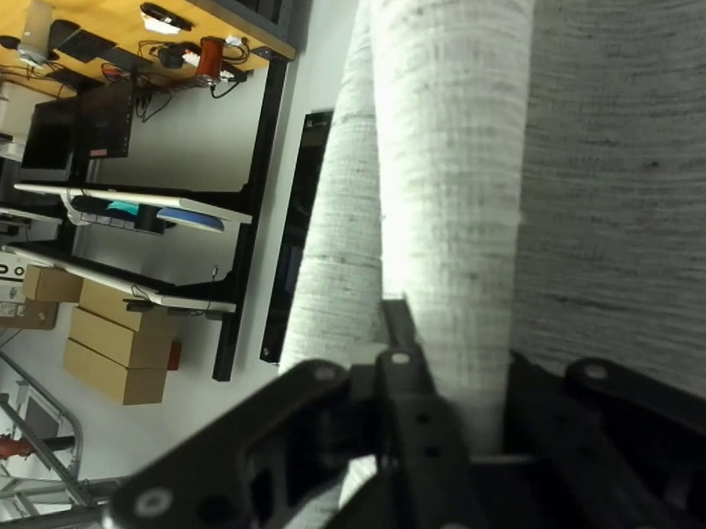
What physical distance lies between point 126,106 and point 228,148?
21.20 inches

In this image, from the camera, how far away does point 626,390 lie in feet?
0.382

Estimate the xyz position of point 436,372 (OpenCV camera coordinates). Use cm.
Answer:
(2.0, 2.6, 13.0)

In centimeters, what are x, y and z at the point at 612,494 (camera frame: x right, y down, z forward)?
(3.7, 3.3, 7.9)

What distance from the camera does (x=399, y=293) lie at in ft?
0.483

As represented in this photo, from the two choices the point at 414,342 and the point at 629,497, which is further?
the point at 414,342

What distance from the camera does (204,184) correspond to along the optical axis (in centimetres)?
256.6

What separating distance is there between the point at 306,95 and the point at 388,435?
7.305 ft

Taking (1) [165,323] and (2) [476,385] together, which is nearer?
(2) [476,385]

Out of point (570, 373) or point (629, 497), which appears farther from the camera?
point (570, 373)

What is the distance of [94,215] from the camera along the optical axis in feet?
8.213

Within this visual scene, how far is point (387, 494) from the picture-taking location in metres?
0.089

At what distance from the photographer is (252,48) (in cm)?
221.7

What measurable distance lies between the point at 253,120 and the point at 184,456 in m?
2.431

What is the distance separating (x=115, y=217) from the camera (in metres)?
2.427

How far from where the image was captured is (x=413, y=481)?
8.1 centimetres

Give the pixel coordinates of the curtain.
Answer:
(453,148)

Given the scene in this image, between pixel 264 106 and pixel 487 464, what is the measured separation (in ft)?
7.694
